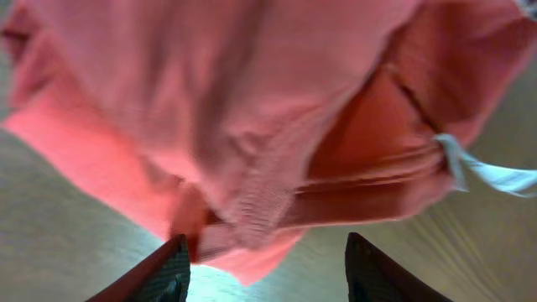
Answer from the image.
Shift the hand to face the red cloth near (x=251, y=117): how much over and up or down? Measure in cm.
0.5 cm left / 4.0 cm up.

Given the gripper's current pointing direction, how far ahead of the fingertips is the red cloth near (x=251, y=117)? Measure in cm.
2.2 cm.

